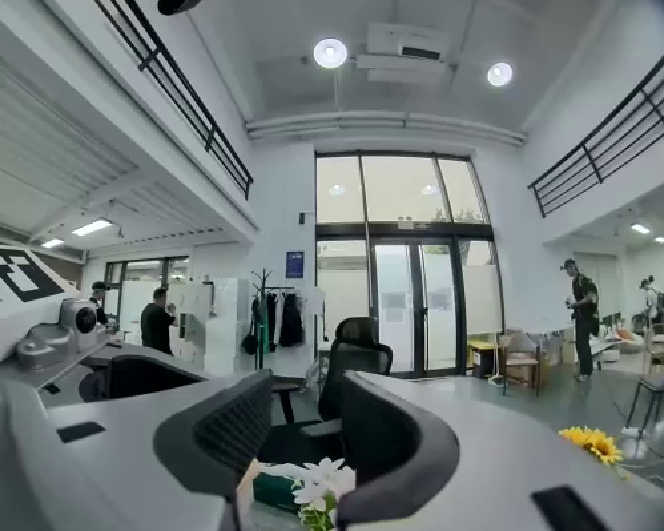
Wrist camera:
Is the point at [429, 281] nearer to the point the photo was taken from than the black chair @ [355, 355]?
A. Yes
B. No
B
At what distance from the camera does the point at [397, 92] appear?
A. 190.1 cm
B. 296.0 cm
B
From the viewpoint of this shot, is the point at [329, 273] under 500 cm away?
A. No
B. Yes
B
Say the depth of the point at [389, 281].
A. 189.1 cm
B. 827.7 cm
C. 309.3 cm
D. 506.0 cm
C
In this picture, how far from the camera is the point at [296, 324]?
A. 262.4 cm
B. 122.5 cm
A
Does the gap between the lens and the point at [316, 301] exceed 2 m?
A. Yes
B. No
A
